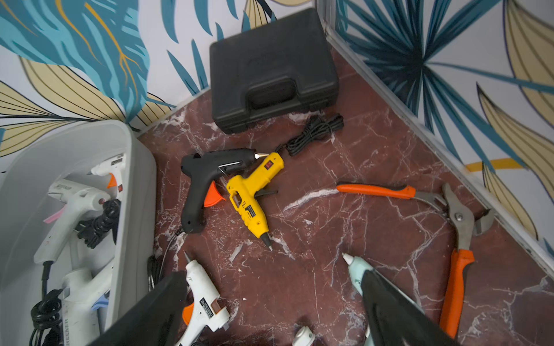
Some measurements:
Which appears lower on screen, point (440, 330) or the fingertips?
Point (440, 330) is lower in the shot.
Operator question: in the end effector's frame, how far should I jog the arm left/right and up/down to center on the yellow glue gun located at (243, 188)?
It's 5.4 centimeters left and 9.2 centimeters down in the gripper's frame.
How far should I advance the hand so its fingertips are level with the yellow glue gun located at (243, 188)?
About 23.3 centimeters along the axis.
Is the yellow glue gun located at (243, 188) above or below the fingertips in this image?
In the image, the yellow glue gun located at (243, 188) is above the fingertips.
